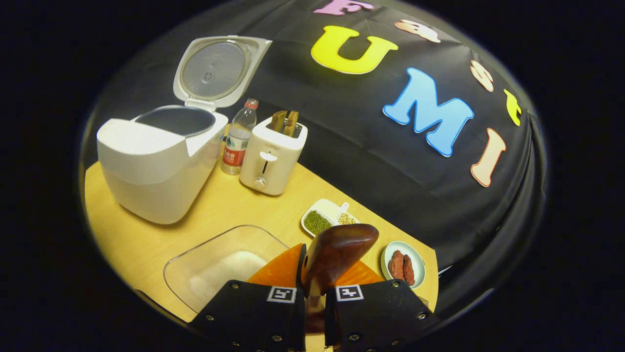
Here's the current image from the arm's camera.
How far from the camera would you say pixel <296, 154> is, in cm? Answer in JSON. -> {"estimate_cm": 32.4}
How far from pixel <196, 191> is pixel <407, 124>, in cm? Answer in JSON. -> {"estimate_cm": 67.9}
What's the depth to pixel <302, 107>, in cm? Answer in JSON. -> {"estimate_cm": 57.8}
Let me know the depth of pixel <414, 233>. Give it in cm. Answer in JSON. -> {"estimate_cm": 61.7}
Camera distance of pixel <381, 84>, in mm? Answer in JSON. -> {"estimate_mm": 454}
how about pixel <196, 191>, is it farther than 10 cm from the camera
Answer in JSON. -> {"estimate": true}
